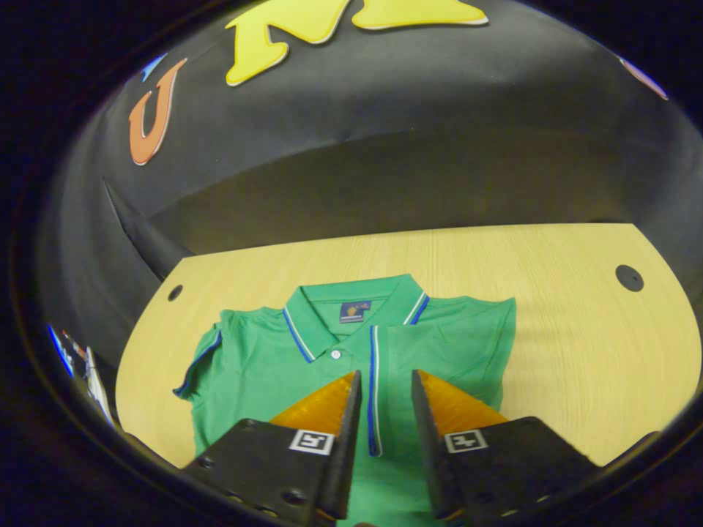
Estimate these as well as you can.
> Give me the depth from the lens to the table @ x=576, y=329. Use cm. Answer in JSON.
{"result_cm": 14.7}
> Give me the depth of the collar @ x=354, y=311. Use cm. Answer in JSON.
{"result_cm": 26.3}
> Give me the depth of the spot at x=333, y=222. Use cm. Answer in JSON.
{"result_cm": 36.8}
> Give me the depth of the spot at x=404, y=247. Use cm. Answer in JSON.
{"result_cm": 33.9}
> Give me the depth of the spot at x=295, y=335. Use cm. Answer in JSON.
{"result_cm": 25.1}
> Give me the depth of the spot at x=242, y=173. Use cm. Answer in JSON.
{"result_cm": 30.3}
